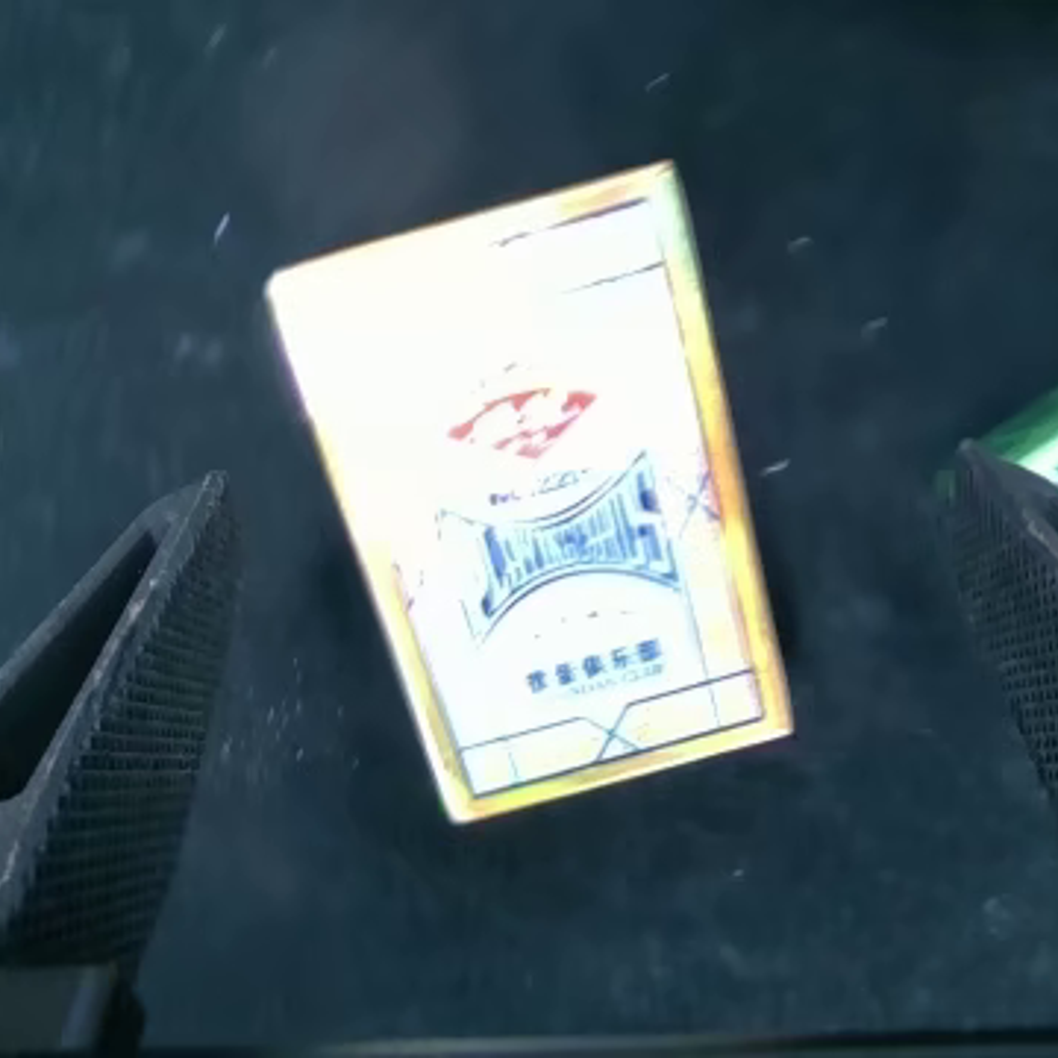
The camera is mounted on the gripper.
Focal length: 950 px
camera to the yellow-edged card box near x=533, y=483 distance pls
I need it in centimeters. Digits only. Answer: 14.9
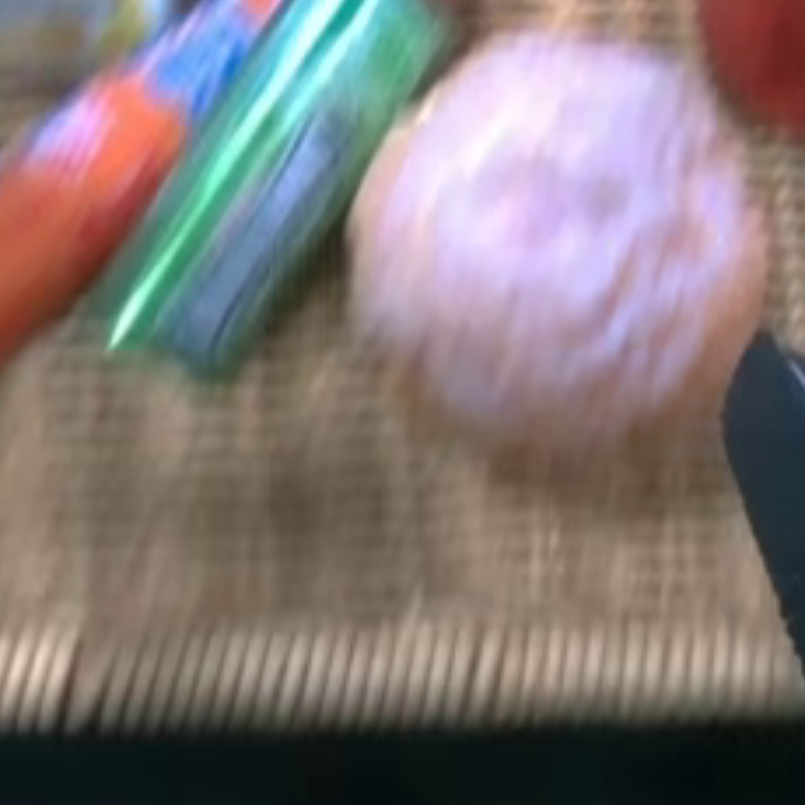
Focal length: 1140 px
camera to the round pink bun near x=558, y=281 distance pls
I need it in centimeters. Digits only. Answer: 17.9
